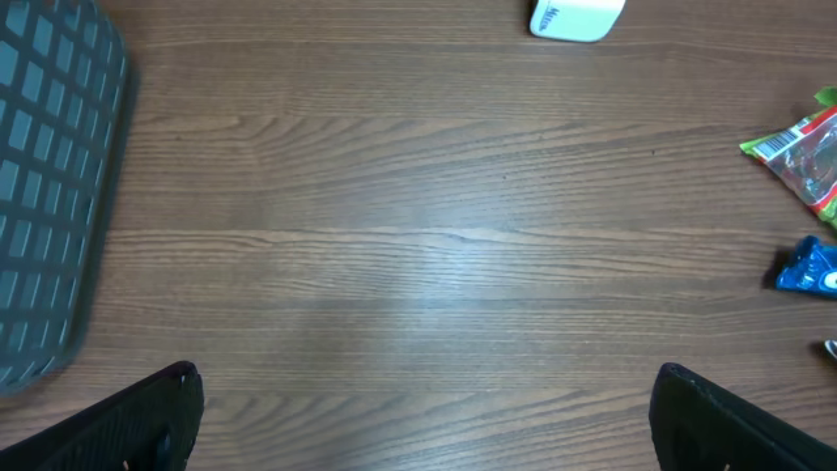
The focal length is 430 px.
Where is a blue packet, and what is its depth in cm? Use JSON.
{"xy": [808, 272], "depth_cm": 42.2}
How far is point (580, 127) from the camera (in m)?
0.47
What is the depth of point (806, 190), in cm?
45.3
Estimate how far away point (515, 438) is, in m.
0.41
